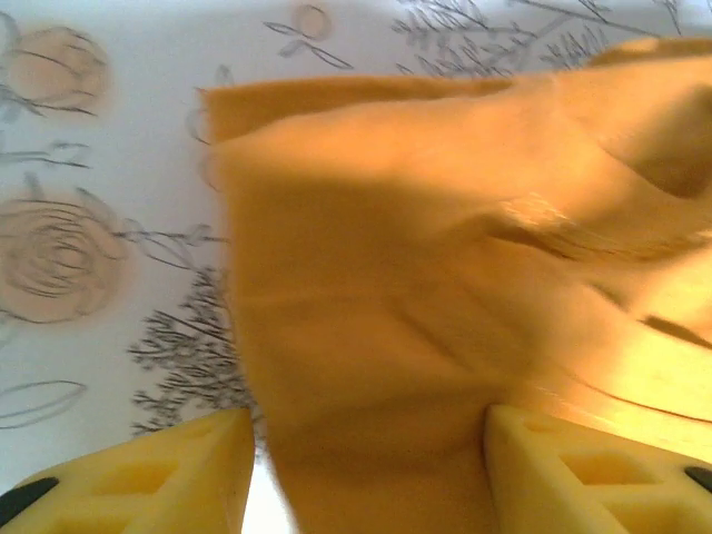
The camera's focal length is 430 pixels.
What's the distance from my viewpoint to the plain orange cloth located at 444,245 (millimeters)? 103 millimeters
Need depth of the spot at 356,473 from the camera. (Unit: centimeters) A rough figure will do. 10 centimeters
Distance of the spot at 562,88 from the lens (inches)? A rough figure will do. 4 inches
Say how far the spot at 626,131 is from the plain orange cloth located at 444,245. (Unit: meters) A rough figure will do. 0.06 meters
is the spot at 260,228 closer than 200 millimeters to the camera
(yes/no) Yes
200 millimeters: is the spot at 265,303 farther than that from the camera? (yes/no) No
